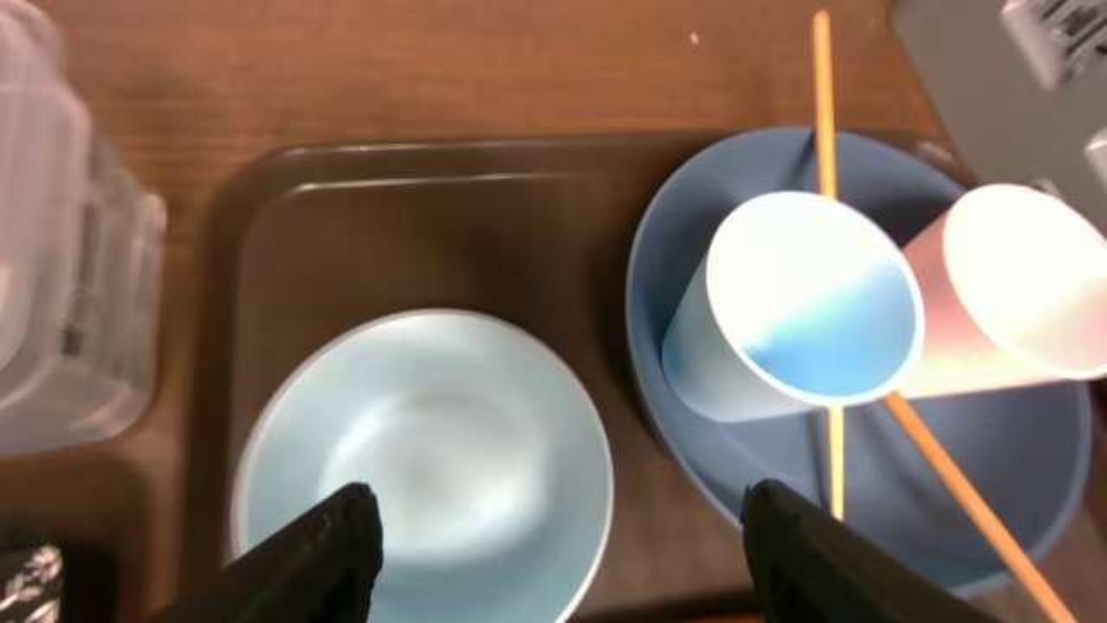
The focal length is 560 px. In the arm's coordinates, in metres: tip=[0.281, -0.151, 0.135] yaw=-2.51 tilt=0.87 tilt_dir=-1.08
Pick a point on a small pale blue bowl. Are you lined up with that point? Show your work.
Small pale blue bowl: at (436, 409)
Going straight down, the gripper lands at: (494, 534)
Offset right in the picture ≈ -0.028 m
Offset up in the picture ≈ 0.049 m
Picture right, in the arm's axes = (cos(yaw), sin(yaw)) = (cos(-2.51), sin(-2.51)) = (-0.807, -0.590)
Picture up, in the arm's axes = (-sin(yaw), cos(yaw)) = (0.590, -0.807)
Move = offset right * picture right + offset up * picture up = -0.028 * (-0.807, -0.590) + 0.049 * (0.590, -0.807) = (0.052, -0.023) m
Goal = tip + move = (0.281, -0.151) + (0.052, -0.023) = (0.333, -0.174) m
Distance to move = sqrt(0.052^2 + (-0.023)^2) = 0.057 m
Lined up (within 0.02 m)? 0.057 >= 0.02, so no
